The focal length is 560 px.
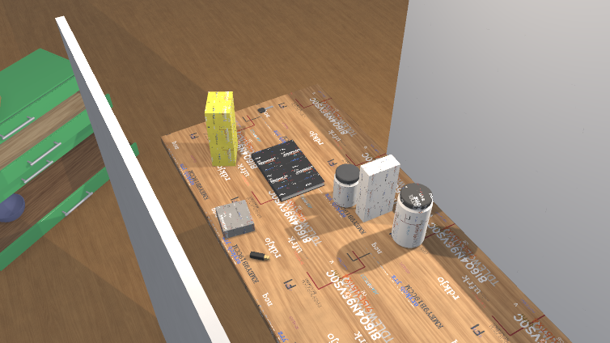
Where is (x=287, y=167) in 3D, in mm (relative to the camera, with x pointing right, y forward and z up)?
(-47, 1514, 12)

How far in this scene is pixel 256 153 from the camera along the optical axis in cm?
155.1

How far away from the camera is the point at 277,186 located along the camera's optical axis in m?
1.462

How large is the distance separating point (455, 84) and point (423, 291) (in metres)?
0.750

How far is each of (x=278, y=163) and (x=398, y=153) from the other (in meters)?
0.791

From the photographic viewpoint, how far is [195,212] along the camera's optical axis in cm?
264.2

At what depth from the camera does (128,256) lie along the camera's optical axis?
245.5 cm

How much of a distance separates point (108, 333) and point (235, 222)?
1.152m

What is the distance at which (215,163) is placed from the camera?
152.8cm

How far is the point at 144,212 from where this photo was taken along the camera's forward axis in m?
0.935

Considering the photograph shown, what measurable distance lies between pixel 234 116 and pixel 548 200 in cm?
89.4

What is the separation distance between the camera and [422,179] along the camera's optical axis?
2.097 m

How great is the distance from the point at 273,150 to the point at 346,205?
0.922 feet

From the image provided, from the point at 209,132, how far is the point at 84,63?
0.390 meters

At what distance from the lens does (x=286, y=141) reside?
1.586m

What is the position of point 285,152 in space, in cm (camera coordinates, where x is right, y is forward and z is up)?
(-5.3, 155.5, 5.3)

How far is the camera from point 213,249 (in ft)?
8.162

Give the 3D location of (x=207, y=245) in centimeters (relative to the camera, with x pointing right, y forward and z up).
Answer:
(-43.7, 250.4, -33.1)
